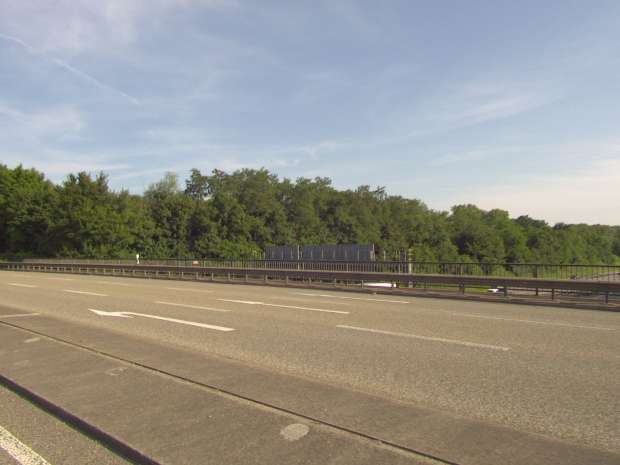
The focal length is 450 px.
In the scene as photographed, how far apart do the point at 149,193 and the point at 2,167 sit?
1849 centimetres

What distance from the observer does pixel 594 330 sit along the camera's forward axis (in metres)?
8.71

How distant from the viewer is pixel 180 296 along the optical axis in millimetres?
15195

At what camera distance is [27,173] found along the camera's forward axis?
179 feet

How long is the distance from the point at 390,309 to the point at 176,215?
147 ft

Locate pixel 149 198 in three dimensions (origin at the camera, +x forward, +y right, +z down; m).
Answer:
(63.97, -23.23, -4.84)

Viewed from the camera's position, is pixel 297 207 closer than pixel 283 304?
No

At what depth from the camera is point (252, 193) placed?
61.1 meters

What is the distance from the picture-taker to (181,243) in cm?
5200

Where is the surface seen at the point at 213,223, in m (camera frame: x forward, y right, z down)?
(57.48, -12.42, -1.08)

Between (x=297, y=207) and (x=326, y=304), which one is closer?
(x=326, y=304)

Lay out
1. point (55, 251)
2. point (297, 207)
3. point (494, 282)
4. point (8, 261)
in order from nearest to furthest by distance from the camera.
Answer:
point (494, 282), point (55, 251), point (8, 261), point (297, 207)

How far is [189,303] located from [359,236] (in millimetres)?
62803

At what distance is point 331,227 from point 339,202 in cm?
441

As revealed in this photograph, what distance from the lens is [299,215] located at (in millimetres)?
67233

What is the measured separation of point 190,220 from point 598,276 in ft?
156

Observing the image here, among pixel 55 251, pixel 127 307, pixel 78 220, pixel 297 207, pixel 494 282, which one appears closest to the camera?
pixel 127 307

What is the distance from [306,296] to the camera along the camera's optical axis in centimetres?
1578

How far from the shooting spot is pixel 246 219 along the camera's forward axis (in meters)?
59.6

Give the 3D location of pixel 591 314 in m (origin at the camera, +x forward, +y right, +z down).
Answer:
(11.58, 6.94, 1.97)

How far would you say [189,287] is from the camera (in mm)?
20408

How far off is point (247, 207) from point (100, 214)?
21481 mm
